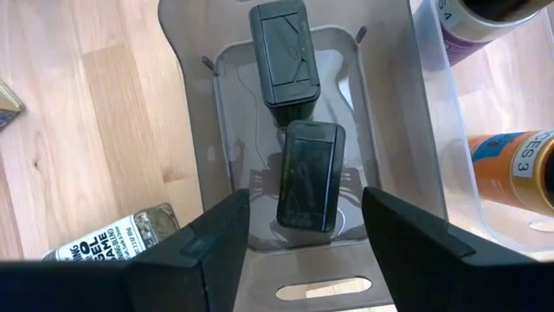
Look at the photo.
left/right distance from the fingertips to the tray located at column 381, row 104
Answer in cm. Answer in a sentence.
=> Centering the tool tip on the tray located at column 381, row 104 calls for a sideways translation of 8 cm right.
